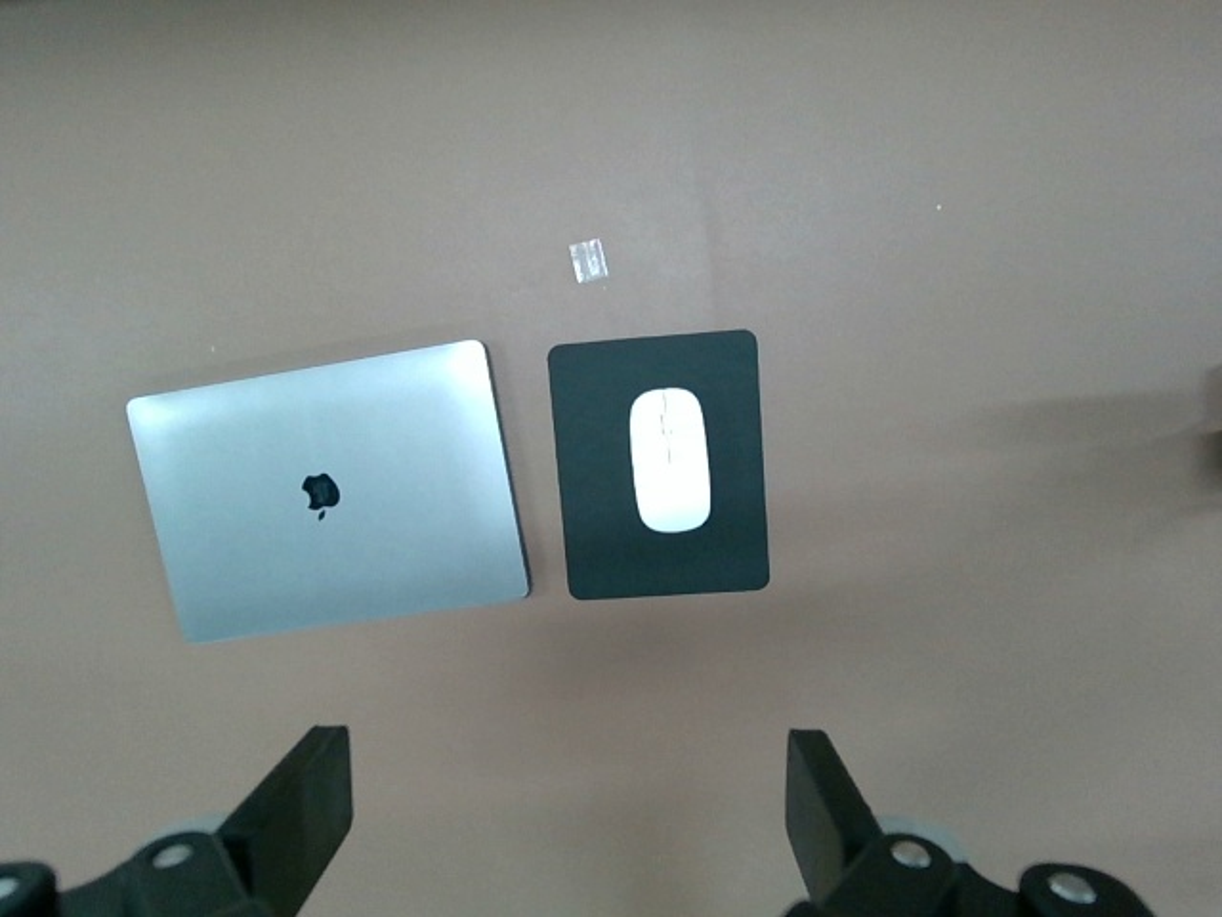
* **breadth of the mouse at pixel column 669, row 419:** 5.8 centimetres
* **the mouse at pixel column 669, row 419 max extent:** 11.5 centimetres
